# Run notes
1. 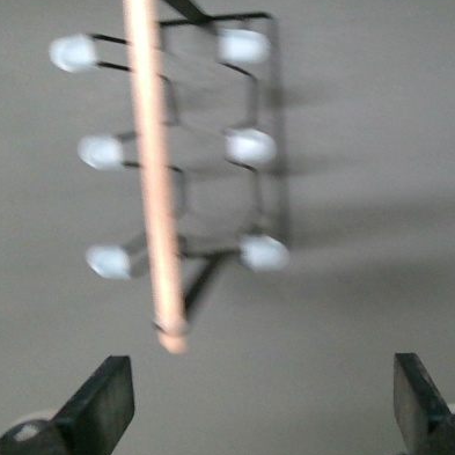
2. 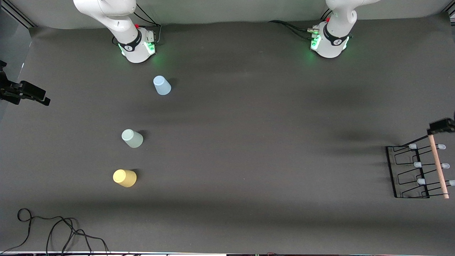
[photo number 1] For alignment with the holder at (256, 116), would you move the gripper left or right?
left
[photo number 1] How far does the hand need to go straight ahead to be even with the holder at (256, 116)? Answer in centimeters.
27.9
